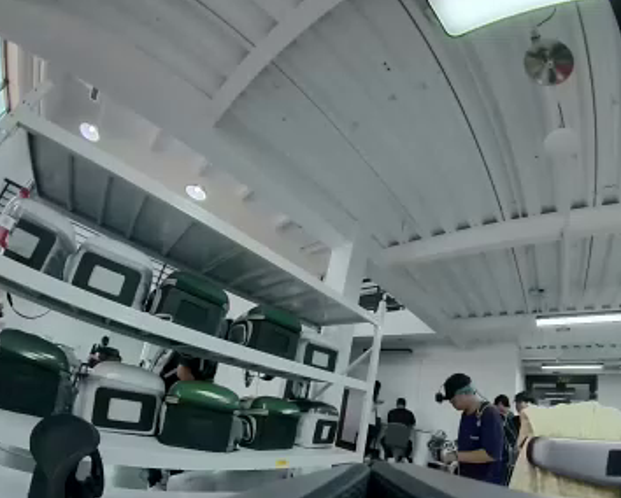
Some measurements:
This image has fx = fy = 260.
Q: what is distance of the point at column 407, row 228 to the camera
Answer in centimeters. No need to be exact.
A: 230 cm
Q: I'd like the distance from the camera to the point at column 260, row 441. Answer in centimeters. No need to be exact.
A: 94 cm
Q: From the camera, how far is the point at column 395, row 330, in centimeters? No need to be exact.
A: 389 cm
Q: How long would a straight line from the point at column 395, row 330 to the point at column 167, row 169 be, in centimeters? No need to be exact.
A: 531 cm
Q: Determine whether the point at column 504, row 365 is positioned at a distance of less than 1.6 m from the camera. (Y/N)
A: N
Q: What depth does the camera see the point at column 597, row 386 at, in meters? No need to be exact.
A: 2.81 m
